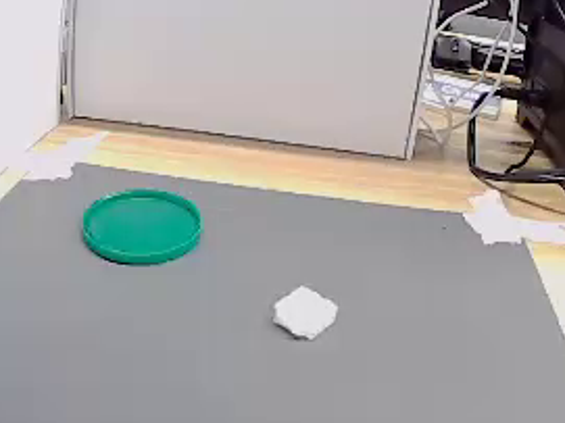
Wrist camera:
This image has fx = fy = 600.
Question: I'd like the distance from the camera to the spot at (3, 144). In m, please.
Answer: ~0.429 meters

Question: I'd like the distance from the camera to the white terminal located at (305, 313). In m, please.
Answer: ~0.303 meters

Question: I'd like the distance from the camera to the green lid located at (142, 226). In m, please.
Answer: ~0.378 meters

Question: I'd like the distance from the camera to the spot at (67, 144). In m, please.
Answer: ~0.492 meters

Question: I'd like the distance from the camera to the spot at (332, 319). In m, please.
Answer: ~0.310 meters

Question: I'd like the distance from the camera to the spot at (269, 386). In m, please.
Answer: ~0.264 meters

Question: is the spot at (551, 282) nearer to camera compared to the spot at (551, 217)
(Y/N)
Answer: Y

